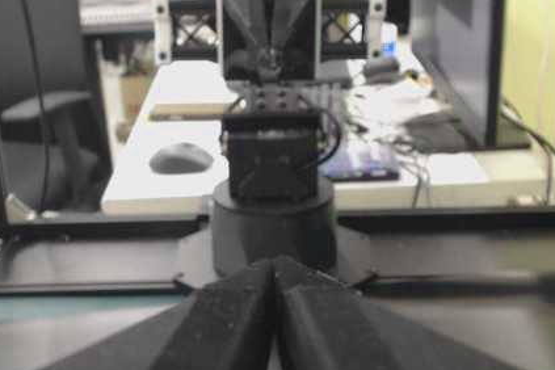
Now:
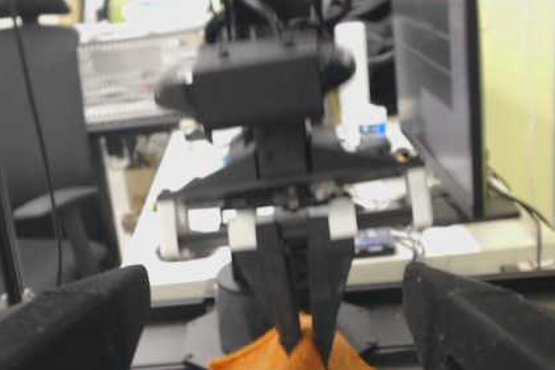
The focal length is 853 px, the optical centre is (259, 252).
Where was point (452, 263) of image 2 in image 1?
[457, 193]
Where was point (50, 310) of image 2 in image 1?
on the gripper
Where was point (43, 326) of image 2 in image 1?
on the gripper
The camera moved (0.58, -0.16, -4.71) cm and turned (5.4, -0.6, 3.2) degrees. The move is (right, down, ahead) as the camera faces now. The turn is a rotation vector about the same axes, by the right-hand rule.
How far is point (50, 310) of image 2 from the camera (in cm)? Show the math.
Same point in image 1: it moves with the camera, so can't triangulate
Depth by eye ≈ 12.1 cm
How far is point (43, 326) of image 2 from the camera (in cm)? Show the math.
Same point in image 1: it moves with the camera, so can't triangulate
Depth by eye ≈ 11.4 cm
